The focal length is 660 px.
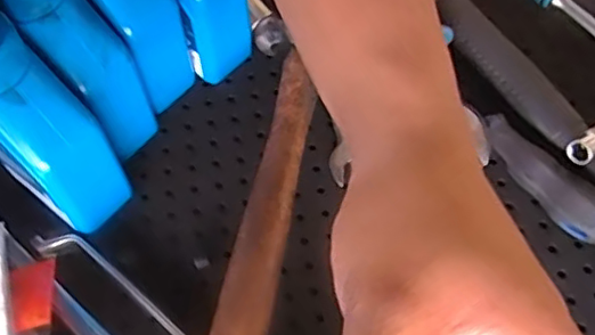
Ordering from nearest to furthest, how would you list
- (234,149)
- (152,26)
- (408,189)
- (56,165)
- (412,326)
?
1. (412,326)
2. (408,189)
3. (56,165)
4. (152,26)
5. (234,149)

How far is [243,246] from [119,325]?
0.08 metres

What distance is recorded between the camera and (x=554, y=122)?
40.5cm

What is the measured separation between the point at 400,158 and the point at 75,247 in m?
0.24

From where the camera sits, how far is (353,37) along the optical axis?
0.26 meters

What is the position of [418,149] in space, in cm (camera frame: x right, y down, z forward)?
(3.9, -0.6, 21.9)

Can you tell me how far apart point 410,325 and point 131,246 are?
0.800 ft

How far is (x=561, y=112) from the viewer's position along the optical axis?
40.9 cm

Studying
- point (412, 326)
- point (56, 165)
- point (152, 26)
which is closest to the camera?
point (412, 326)

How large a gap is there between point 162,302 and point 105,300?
0.03 meters

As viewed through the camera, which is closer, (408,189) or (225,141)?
(408,189)

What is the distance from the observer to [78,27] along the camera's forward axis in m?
0.34

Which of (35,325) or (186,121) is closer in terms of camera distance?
(35,325)

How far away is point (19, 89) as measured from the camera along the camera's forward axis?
0.31 metres

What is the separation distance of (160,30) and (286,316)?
0.18 m

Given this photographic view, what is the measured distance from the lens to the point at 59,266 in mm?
379

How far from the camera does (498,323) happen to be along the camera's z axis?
0.609ft

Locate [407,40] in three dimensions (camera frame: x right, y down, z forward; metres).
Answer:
(0.040, -0.047, 0.243)

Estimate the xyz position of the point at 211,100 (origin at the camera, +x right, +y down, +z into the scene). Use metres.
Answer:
(-0.059, -0.045, 0.441)

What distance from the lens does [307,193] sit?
41.3 centimetres

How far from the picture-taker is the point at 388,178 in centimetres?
21.8

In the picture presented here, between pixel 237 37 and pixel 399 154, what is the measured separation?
23.9 centimetres

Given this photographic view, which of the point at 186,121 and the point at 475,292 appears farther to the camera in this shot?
the point at 186,121
